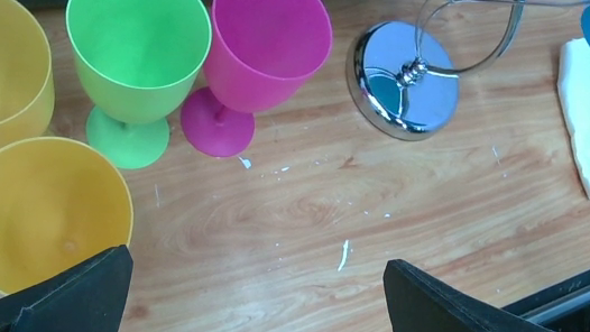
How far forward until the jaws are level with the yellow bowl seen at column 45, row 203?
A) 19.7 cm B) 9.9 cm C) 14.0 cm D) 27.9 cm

B

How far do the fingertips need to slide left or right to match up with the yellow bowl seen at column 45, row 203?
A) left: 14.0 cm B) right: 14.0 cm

A

